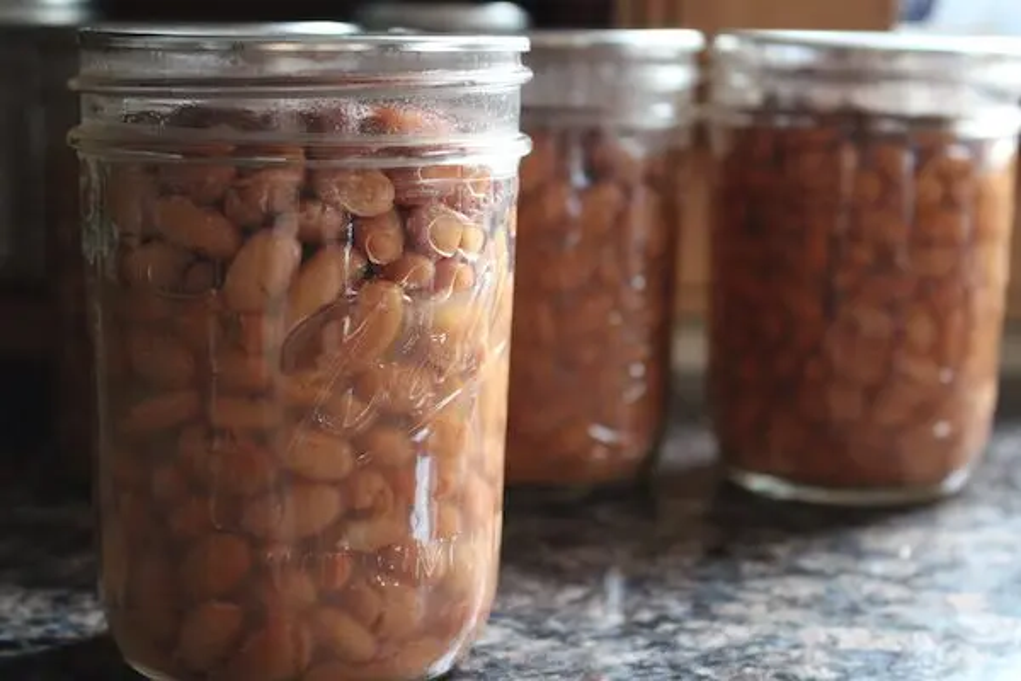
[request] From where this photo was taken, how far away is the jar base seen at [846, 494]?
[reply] 60.2 centimetres.
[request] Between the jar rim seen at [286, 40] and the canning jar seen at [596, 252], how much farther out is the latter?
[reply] 13.2 centimetres.
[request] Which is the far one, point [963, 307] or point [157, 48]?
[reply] Point [963, 307].
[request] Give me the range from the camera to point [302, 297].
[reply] 45.9 centimetres.
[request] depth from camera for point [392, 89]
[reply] 46.1 centimetres.
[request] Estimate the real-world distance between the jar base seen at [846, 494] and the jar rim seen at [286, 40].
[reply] 22.2 centimetres.
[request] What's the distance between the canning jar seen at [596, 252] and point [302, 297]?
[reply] 14.5 centimetres.
